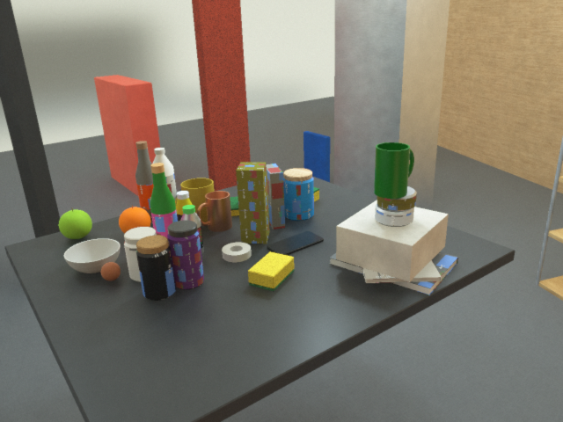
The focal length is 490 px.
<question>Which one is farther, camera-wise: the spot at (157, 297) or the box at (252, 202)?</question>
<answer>The box at (252, 202).</answer>
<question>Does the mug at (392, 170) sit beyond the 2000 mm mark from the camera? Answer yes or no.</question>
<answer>No.</answer>
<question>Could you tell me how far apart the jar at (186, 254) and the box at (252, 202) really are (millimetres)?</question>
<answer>It comes to 258 mm.</answer>
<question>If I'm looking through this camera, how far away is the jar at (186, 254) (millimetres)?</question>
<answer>Depth: 1033 mm.</answer>
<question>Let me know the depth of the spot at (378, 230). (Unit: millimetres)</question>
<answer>Roughly 1054 mm from the viewpoint.</answer>
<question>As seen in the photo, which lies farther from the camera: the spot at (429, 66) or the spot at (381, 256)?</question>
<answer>The spot at (429, 66), I'd say.</answer>
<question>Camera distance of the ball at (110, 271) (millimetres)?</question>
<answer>Close to 1096 mm.</answer>
